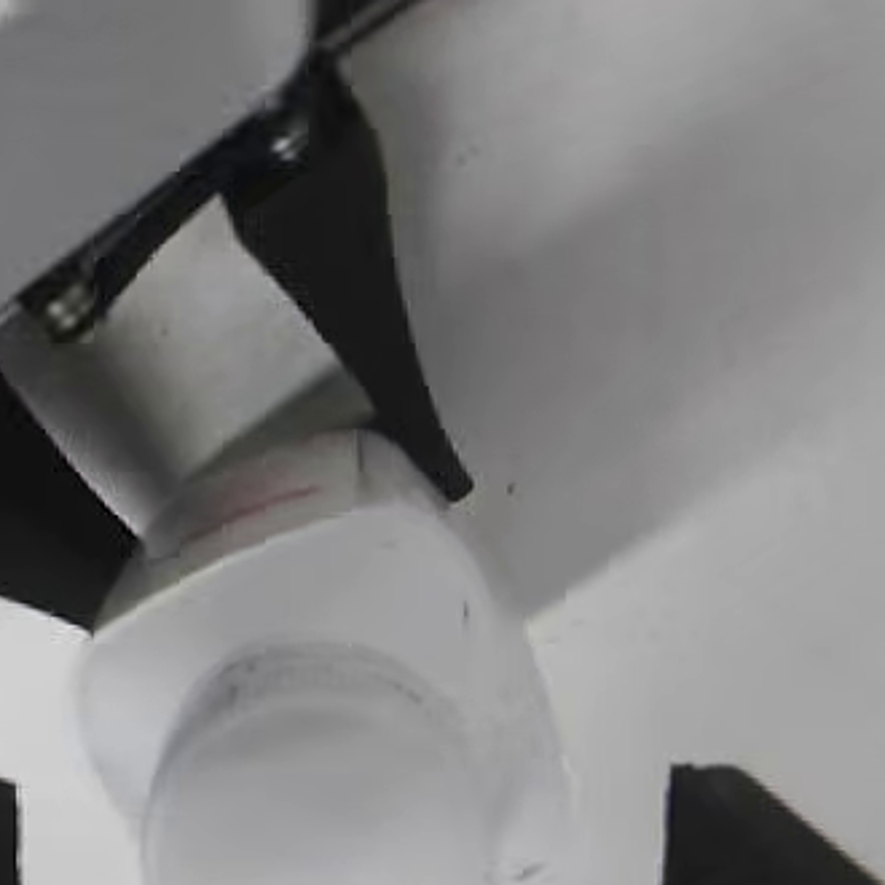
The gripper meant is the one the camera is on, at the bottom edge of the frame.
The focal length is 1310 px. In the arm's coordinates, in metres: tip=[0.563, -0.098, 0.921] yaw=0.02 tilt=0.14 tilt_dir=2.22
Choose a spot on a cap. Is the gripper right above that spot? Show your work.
Cap: pixel (312, 803)
Where the gripper would land: (360, 740)
Offset right in the picture ≈ -0.005 m
Offset up in the picture ≈ -0.008 m
Picture right, in the arm's axes = (cos(yaw), sin(yaw)) = (cos(0.02), sin(0.02)) = (1.000, 0.020)
Picture up, in the arm's axes = (-sin(yaw), cos(yaw)) = (-0.020, 1.000)
Move = offset right × picture right + offset up × picture up = -0.005 × (1.000, 0.020) + (-0.008) × (-0.020, 1.000) = (-0.005, -0.008) m
Goal = tip + move = (0.563, -0.098) + (-0.005, -0.008) = (0.558, -0.106) m
Distance to move = √((-0.005)² + (-0.008)²) = 0.009 m
Lined up (within 0.02 m)? 0.009 < 0.02, so yes
